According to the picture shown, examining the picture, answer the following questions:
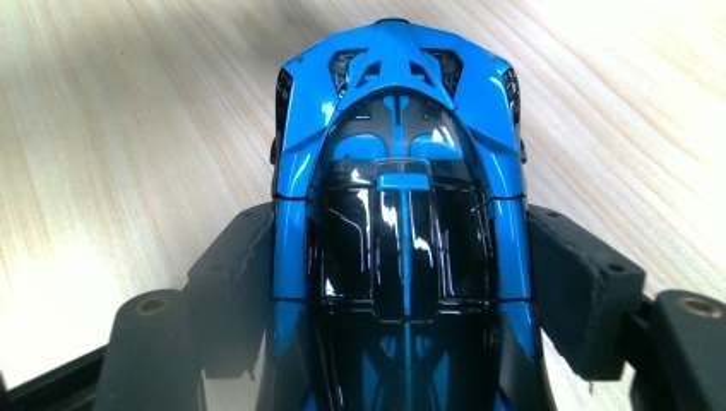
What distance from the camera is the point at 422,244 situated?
0.078 meters

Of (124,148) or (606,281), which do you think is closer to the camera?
(606,281)

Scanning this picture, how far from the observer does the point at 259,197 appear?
0.561ft

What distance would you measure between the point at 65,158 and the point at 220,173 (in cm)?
8.5

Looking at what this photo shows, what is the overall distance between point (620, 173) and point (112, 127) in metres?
0.248

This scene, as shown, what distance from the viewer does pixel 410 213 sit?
7.8 centimetres

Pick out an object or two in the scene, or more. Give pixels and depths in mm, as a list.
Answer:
- bench (129, 103): 200 mm
- blue toy car (399, 213): 79 mm

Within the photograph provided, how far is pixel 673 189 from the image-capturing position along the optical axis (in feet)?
0.515

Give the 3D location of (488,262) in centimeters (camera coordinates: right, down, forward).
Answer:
(2.7, 1.2, 7.9)

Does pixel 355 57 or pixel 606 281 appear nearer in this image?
pixel 606 281

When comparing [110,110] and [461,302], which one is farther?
[110,110]

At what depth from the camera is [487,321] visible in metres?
0.077

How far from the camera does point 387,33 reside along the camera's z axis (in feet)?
0.315

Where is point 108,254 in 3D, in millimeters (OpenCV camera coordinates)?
(-114, 22, 166)

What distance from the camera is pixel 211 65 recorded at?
8.08 inches

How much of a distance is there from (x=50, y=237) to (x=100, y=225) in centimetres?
2.4

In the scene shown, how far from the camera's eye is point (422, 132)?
0.085 metres

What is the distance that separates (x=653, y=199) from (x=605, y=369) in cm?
12.3
